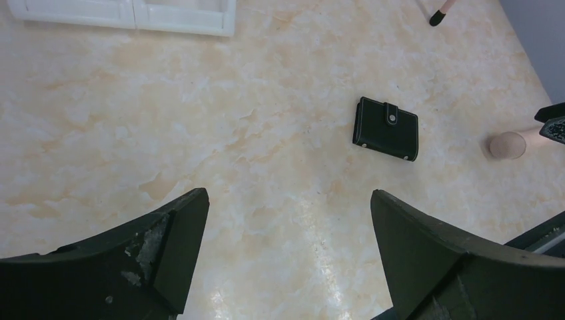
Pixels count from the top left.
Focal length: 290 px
Prompt: Let me know the depth of the card holder located at (387, 128). Give it in centimetres.
Response: 43.7 cm

Prompt: What's the distance to the surface at (431, 283) from the camera position (centimetres)?
Response: 8.5 cm

Prompt: What's the range from the camera to the surface at (35, 107) (centimetres)?
Response: 32.2 cm

Prompt: Estimate the distance that separates the surface at (431, 283) and the card holder located at (387, 128). Give it in centimetres.
Response: 37.8 cm

Prompt: If I'm looking through this camera, how far away is the surface at (26, 36) (centimetres)?
Response: 33.8 cm

Prompt: whether the surface at (274, 58) is farther from the viewer than the surface at (407, 287)
Reply YES or NO.
Response: YES

Prompt: what is distance of the surface at (77, 138) to the camera
Give it in centimetres.
Response: 32.7 cm

